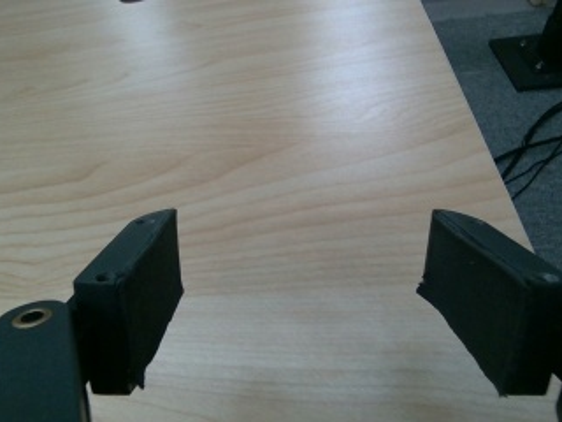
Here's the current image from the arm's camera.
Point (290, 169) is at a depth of 0.187 m.
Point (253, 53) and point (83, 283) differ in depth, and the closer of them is point (83, 283).
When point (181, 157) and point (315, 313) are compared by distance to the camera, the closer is point (315, 313).
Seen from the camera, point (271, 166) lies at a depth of 0.191 m.
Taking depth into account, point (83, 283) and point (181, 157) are 0.147 m apart.
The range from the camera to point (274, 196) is 0.178 m.
